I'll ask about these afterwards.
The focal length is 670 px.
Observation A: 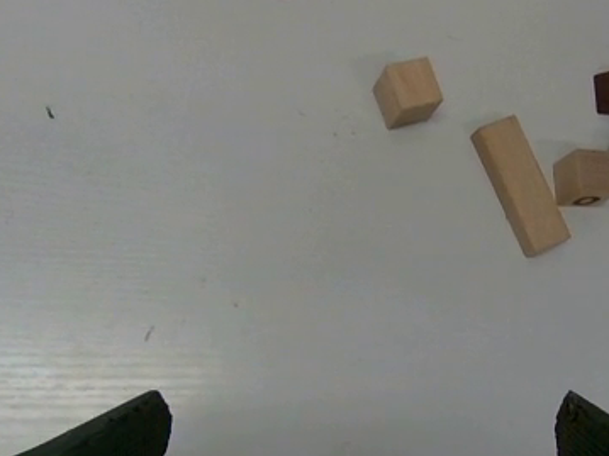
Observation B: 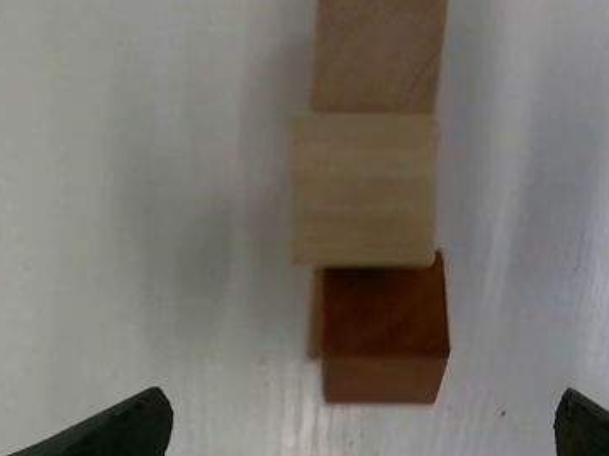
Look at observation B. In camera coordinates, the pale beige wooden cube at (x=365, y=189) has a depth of 132 millimetres.
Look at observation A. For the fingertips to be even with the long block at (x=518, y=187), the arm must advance 262 millimetres.
